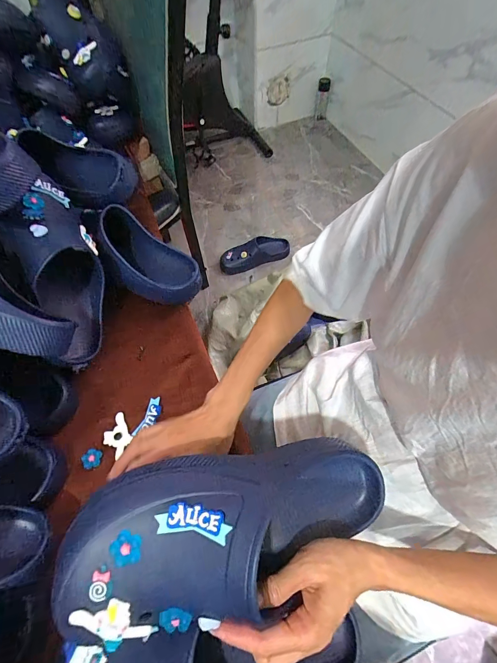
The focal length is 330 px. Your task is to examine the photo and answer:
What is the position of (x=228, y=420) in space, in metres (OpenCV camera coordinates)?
(-0.025, 0.111, 0.407)

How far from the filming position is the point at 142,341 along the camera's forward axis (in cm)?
52.8

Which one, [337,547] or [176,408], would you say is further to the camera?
[176,408]

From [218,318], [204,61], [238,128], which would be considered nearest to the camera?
[218,318]

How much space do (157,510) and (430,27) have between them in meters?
1.744

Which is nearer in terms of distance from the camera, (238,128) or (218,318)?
(218,318)

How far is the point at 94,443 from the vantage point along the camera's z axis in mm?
446

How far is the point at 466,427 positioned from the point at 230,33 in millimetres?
1910

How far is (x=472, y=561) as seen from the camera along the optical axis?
0.303 meters

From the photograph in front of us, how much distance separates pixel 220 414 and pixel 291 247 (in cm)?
121.2

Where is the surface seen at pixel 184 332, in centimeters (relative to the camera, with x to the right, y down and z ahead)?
(-10.6, 0.1, 53.9)

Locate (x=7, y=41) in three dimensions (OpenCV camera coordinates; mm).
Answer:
(-526, -632, 709)

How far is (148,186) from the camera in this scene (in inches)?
36.77

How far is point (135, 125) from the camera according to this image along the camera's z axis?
0.824 metres

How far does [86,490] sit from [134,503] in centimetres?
18.9

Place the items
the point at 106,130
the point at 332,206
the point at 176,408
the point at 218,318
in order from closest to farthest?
the point at 176,408 < the point at 106,130 < the point at 218,318 < the point at 332,206

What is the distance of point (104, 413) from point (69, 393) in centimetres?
5.5

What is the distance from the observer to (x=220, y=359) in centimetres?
113.6

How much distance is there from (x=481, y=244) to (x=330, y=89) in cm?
225.2

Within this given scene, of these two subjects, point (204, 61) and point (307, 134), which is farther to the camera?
point (307, 134)

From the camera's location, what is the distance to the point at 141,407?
46.8cm

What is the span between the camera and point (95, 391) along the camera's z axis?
0.469 metres

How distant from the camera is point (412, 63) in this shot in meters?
1.289
